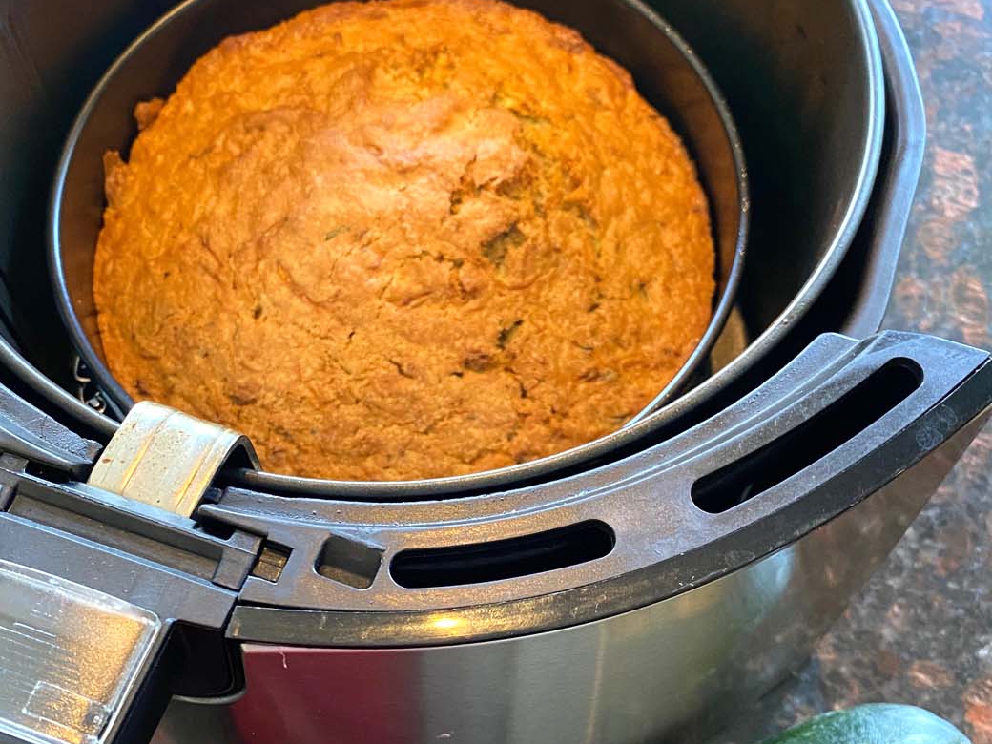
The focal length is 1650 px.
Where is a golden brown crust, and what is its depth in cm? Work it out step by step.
Location: (402, 241)
Opposite edges: (99, 246), (709, 237)
Size in pixels = √((709 − 99)² + (246 − 237)²) = 610 px
Physical size ≈ 16.5 cm
Depth = focal length × physical size ÷ size in pixels = 1650 × 16.5 ÷ 610 = 44.6 cm
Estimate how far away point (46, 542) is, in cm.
32.1
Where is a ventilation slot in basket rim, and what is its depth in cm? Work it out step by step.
Location: (809, 439)
Opposite edges: (699, 508), (919, 368)
Size in pixels = √((919 − 699)² + (508 − 368)²) = 261 px
Physical size ≈ 5.4 cm
Depth = focal length × physical size ÷ size in pixels = 1650 × 5.4 ÷ 261 = 34.1 cm
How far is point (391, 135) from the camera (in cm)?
45.8
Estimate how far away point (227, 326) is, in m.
0.439
